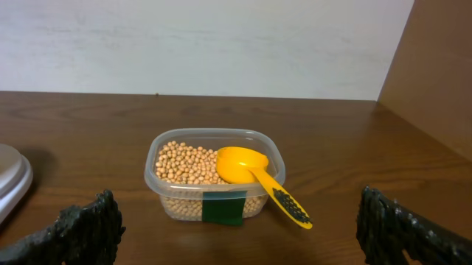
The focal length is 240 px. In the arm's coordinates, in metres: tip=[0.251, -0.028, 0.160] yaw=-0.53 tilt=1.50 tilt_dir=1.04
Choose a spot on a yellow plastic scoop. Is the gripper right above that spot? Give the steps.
Yellow plastic scoop: at (241, 163)
Where the gripper would land: below the image
Error right in the image: about 0.014 m
Error up in the image: about 0.168 m
Image right, in the arm's axes = (cos(yaw), sin(yaw)) = (cos(-0.53), sin(-0.53)) = (0.863, -0.506)
Image up, in the arm's axes = (-sin(yaw), cos(yaw)) = (0.506, 0.863)
Move = error right * image right + error up * image up = 0.014 * (0.863, -0.506) + 0.168 * (0.506, 0.863) = (0.097, 0.138) m
Target = tip + move = (0.251, -0.028) + (0.097, 0.138) = (0.348, 0.110) m
Distance to move = sqrt(0.097^2 + 0.138^2) = 0.169 m
Lined up (within 0.02 m)? 0.169 >= 0.02, so no
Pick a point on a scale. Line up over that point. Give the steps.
Scale: at (15, 166)
Where the gripper would land: below the image
Error right in the image: about -0.259 m
Error up in the image: about 0.163 m
Image right, in the arm's axes = (cos(yaw), sin(yaw)) = (cos(-0.53), sin(-0.53)) = (0.863, -0.506)
Image up, in the arm's axes = (-sin(yaw), cos(yaw)) = (0.506, 0.863)
Move = error right * image right + error up * image up = -0.259 * (0.863, -0.506) + 0.163 * (0.506, 0.863) = (-0.141, 0.272) m
Target = tip + move = (0.251, -0.028) + (-0.141, 0.272) = (0.110, 0.244) m
Distance to move = sqrt((-0.141)^2 + 0.272^2) = 0.306 m
Lined up before moving (within 0.02 m)? 0.306 >= 0.02, so no
